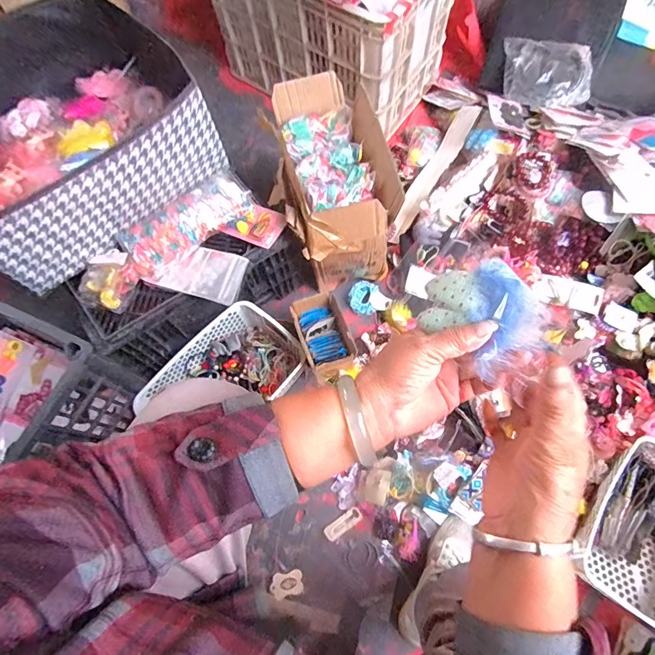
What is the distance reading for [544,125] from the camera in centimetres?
93.3

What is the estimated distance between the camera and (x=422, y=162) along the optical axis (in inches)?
40.34

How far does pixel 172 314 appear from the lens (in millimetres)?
755

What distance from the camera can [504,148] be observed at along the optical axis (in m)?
0.933

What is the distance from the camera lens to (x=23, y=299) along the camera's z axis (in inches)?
42.76

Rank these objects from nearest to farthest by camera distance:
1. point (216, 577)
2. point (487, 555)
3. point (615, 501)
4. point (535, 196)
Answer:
1. point (487, 555)
2. point (216, 577)
3. point (615, 501)
4. point (535, 196)

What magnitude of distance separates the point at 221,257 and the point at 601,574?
0.915 meters

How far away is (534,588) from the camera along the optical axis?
22.1 centimetres

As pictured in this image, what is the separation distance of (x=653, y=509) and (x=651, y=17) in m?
1.138

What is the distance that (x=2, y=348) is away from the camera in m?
0.815

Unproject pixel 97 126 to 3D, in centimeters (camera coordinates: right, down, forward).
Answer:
(-38.9, -33.8, 77.3)

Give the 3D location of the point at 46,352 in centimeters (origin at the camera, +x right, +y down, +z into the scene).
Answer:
(-53.1, 5.5, 81.8)

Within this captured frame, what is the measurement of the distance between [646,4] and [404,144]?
66.5 cm

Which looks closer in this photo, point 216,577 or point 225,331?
point 216,577

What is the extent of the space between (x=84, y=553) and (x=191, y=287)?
56.6 cm

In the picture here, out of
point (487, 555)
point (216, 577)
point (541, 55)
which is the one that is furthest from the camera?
point (541, 55)

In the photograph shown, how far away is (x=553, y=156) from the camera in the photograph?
91.0 cm

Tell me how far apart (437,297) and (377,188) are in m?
0.505

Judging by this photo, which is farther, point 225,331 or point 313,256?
point 225,331

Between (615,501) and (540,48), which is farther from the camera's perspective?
(540,48)

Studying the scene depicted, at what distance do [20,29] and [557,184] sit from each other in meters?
1.037

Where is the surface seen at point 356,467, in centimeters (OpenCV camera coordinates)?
(6.0, 28.1, 77.1)

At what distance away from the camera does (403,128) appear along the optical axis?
1.117 meters
